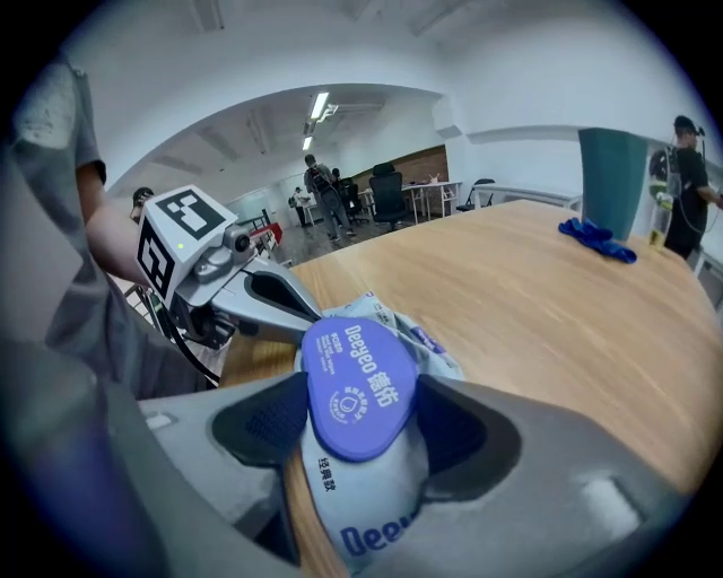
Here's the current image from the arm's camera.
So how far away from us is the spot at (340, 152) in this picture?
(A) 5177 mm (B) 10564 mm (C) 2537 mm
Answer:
A
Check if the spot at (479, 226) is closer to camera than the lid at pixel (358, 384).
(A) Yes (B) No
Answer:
B
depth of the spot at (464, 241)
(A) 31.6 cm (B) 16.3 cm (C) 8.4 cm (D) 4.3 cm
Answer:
A
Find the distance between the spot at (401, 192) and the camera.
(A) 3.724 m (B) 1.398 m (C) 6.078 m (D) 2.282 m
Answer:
D
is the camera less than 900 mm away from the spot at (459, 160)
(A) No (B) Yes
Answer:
A
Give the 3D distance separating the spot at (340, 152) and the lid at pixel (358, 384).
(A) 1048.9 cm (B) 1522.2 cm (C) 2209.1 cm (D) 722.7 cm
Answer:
D
